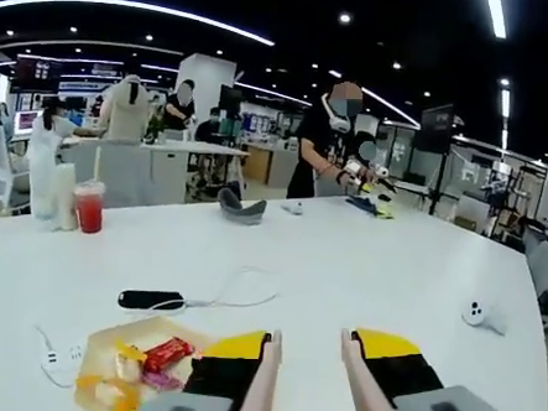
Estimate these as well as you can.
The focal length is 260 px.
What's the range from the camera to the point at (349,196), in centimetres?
156.9 cm
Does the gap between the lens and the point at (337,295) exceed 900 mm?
No
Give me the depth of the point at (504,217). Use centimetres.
364.4 cm
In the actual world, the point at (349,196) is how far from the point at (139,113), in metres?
1.753 m
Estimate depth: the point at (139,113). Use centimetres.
184.6 cm
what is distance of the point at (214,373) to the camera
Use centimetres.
7.2 cm
